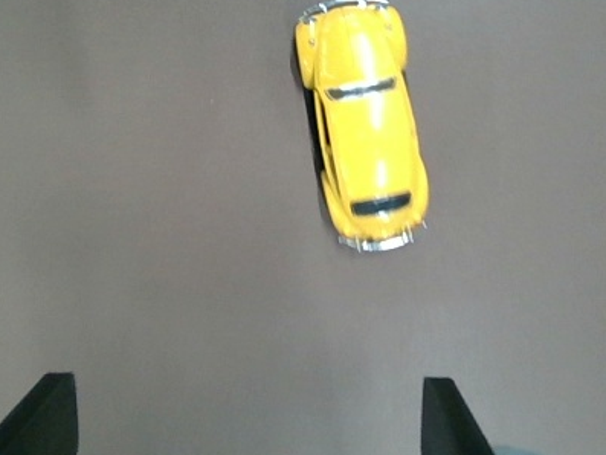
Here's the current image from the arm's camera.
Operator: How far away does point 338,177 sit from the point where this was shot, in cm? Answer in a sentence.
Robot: The distance from the camera to point 338,177 is 24.9 centimetres.
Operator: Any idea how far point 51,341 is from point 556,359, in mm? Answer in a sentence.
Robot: Going straight from point 51,341 to point 556,359 covers 249 millimetres.
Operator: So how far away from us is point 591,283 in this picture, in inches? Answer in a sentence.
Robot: The estimated depth of point 591,283 from the camera is 11.5 inches.
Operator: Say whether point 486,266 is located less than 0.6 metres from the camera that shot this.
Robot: yes
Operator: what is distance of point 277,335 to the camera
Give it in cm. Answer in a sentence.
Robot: The camera sees point 277,335 at a depth of 29.4 centimetres.
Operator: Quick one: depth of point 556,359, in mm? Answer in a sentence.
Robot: From the viewpoint of this photo, point 556,359 is 299 millimetres away.
